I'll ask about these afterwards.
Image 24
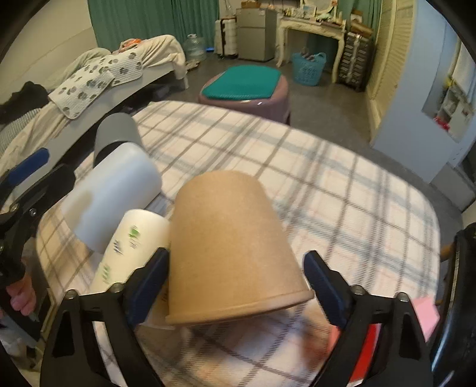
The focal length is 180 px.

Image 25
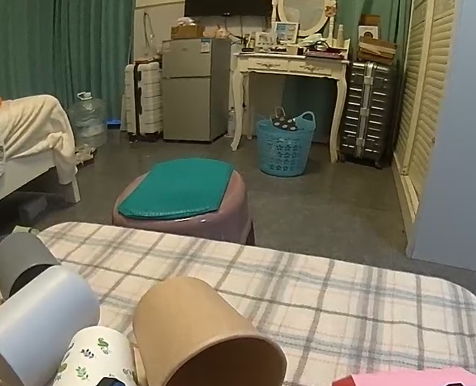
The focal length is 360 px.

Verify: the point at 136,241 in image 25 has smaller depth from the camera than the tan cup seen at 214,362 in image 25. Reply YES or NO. NO
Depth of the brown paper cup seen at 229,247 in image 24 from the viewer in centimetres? 8.1 cm
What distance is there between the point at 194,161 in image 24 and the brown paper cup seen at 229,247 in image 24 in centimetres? 16.8 cm
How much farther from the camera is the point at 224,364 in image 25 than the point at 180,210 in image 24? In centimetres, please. 13.8 cm
